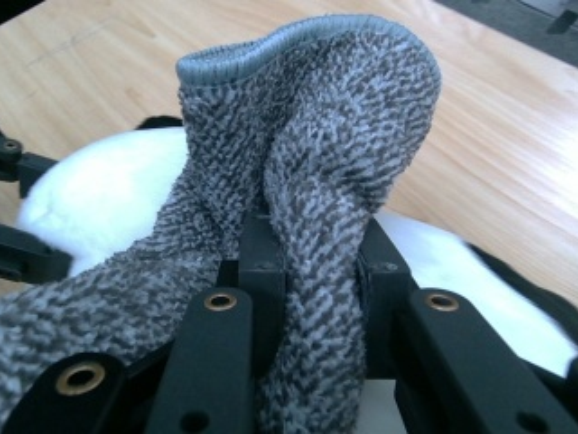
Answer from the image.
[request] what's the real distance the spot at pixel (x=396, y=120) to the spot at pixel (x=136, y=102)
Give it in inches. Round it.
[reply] 11 inches
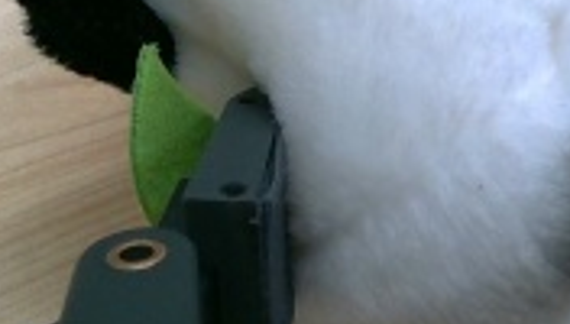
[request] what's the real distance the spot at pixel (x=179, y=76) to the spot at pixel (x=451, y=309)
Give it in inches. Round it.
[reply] 2 inches
